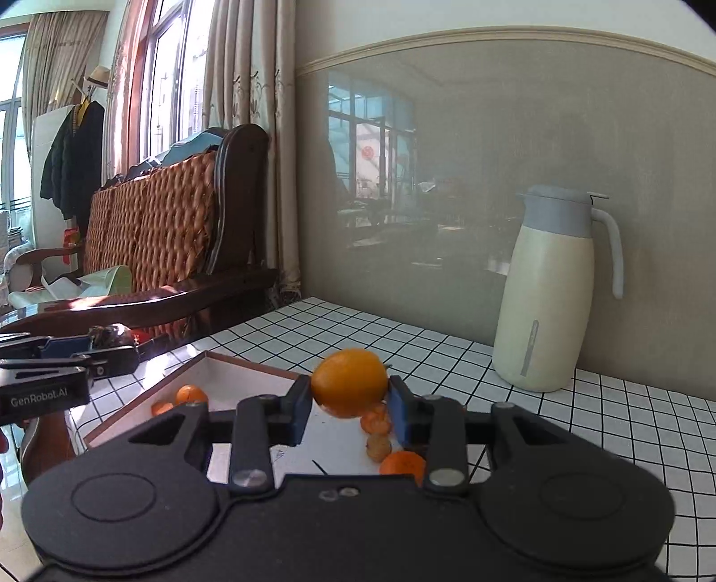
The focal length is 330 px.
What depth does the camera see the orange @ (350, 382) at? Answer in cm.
13.1 centimetres
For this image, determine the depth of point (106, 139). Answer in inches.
56.7 inches
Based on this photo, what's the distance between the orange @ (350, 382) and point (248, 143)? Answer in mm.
684 millimetres
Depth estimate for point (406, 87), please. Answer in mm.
528 millimetres
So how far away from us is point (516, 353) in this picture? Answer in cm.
40.1 centimetres
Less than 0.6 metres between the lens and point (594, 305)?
yes
